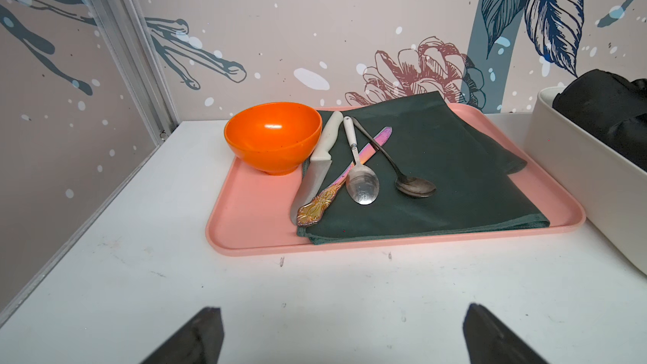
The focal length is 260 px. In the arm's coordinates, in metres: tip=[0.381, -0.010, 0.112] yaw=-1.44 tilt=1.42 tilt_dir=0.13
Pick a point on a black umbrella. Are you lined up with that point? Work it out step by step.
Black umbrella: at (631, 121)
Where the gripper would land if it went straight down: below the image
Gap right in the image ≈ 0.258 m
Gap up in the image ≈ 0.163 m
Image right, in the arm's axes = (cos(yaw), sin(yaw)) = (cos(-1.44), sin(-1.44)) = (0.130, -0.991)
Image up, in the arm's axes = (-sin(yaw), cos(yaw)) = (0.991, 0.130)
Move = gap right × image right + gap up × image up = 0.258 × (0.130, -0.991) + 0.163 × (0.991, 0.130) = (0.195, -0.234) m
Goal = tip + move = (0.381, -0.010) + (0.195, -0.234) = (0.576, -0.244) m
Length of the move = √(0.195² + (-0.234)²) = 0.305 m
Lined up (within 0.02 m)? 0.305 ≥ 0.02, so no
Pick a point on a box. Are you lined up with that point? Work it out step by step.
Box: at (600, 201)
Where the gripper would land if it went straight down: below the image
Gap right in the image ≈ 0.246 m
Gap up in the image ≈ 0.136 m
Image right, in the arm's axes = (cos(yaw), sin(yaw)) = (cos(-1.44), sin(-1.44)) = (0.130, -0.991)
Image up, in the arm's axes = (-sin(yaw), cos(yaw)) = (0.991, 0.130)
Move = gap right × image right + gap up × image up = 0.246 × (0.130, -0.991) + 0.136 × (0.991, 0.130) = (0.167, -0.226) m
Goal = tip + move = (0.381, -0.010) + (0.167, -0.226) = (0.548, -0.236) m
Length of the move = √(0.167² + (-0.226)²) = 0.281 m
Lined up (within 0.02 m)? 0.281 ≥ 0.02, so no
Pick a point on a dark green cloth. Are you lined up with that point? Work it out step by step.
Dark green cloth: at (438, 168)
Where the gripper would land if it went straight down: below the image
Gap right in the image ≈ 0.118 m
Gap up in the image ≈ 0.214 m
Image right, in the arm's axes = (cos(yaw), sin(yaw)) = (cos(-1.44), sin(-1.44)) = (0.130, -0.991)
Image up, in the arm's axes = (-sin(yaw), cos(yaw)) = (0.991, 0.130)
Move = gap right × image right + gap up × image up = 0.118 × (0.130, -0.991) + 0.214 × (0.991, 0.130) = (0.227, -0.089) m
Goal = tip + move = (0.381, -0.010) + (0.227, -0.089) = (0.608, -0.099) m
Length of the move = √(0.227² + (-0.089)²) = 0.244 m
Lined up (within 0.02 m)? 0.244 ≥ 0.02, so no
